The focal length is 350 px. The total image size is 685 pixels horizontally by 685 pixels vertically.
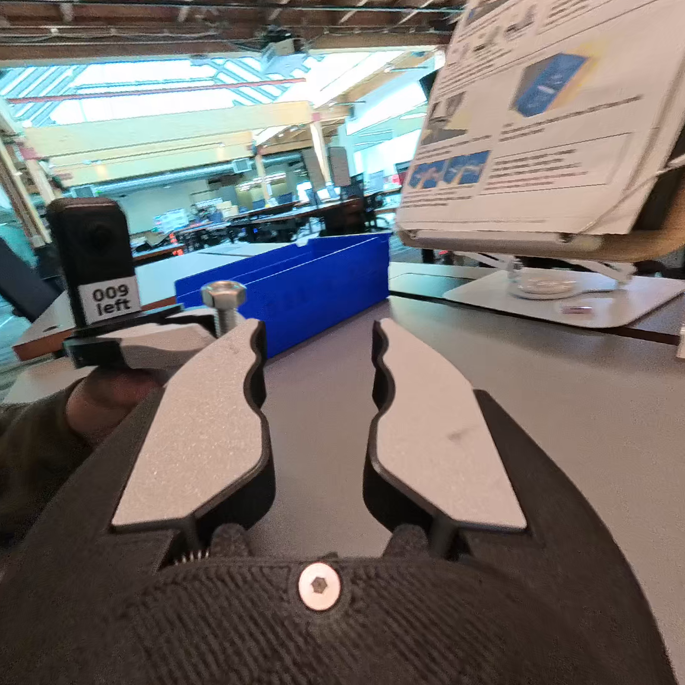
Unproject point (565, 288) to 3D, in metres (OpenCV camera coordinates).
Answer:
(0.270, -0.065, 0.445)

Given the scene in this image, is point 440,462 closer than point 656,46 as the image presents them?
Yes

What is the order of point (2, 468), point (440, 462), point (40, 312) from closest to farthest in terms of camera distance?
point (440, 462) → point (2, 468) → point (40, 312)

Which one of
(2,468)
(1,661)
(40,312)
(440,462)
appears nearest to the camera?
(1,661)

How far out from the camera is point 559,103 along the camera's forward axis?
1.099 ft

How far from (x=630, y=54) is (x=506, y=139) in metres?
0.102

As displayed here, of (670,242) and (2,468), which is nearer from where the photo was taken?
(2,468)

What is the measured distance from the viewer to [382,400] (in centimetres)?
10.4

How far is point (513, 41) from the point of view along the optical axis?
1.285 ft

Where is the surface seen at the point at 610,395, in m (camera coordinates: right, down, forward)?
(0.197, 0.040, 0.272)

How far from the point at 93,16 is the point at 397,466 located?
587.3 cm

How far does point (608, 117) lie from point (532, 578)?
0.375m

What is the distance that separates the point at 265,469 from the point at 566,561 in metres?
0.055

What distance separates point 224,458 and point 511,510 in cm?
5.7

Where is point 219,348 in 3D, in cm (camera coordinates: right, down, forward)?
(-3.8, 0.2, 10.5)

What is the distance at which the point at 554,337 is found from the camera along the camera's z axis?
1.200ft

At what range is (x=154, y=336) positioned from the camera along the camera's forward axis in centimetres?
16.3

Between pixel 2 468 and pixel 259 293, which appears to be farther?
pixel 259 293

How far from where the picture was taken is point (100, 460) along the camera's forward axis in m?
0.069

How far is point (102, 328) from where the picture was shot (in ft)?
0.669

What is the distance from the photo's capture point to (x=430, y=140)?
1.561ft

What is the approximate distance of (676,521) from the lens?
0.587ft
